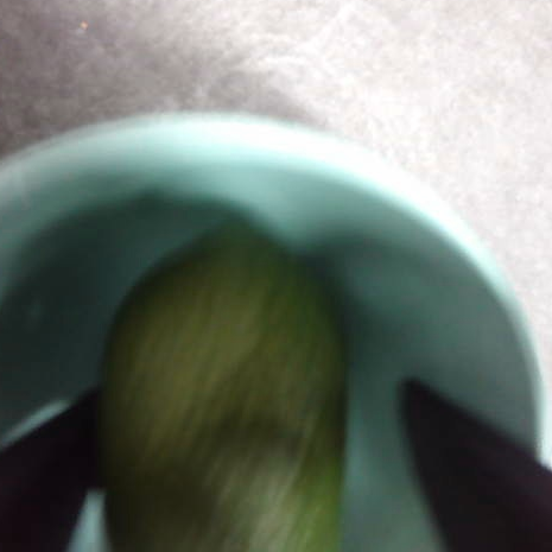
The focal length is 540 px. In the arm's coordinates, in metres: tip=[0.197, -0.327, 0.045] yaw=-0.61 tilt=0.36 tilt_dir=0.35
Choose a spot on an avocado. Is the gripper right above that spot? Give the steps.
Avocado: pixel (227, 398)
Spot straight below the gripper: (262, 397)
Gap right in the image ≈ -0.013 m
Gap up in the image ≈ 0.010 m
Image right, in the arm's axes = (cos(yaw), sin(yaw)) = (cos(-0.61), sin(-0.61)) = (0.820, -0.573)
Image up, in the arm's axes = (-sin(yaw), cos(yaw)) = (0.573, 0.820)
Move = gap right · image right + gap up · image up = -0.013 · (0.820, -0.573) + 0.010 · (0.573, 0.820) = (-0.005, 0.016) m
Target = tip + move = (0.197, -0.327) + (-0.005, 0.016) = (0.192, -0.311) m
Distance to move = √((-0.005)² + 0.016²) = 0.017 m
Lined up (within 0.02 m)? 0.017 < 0.02, so yes
